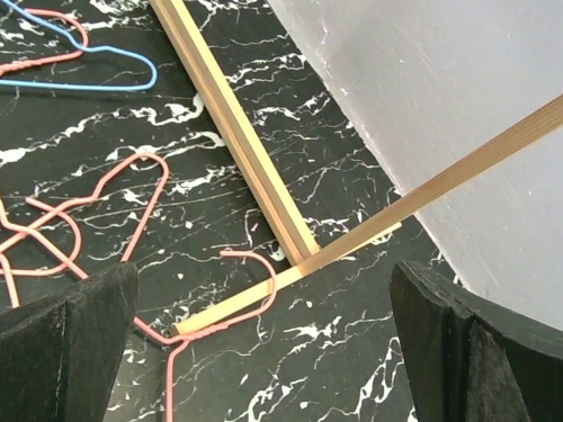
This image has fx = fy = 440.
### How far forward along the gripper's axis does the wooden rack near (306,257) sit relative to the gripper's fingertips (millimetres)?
Roughly 148 millimetres

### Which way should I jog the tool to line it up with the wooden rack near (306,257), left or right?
Right

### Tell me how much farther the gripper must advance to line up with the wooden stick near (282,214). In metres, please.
Roughly 0.184 metres

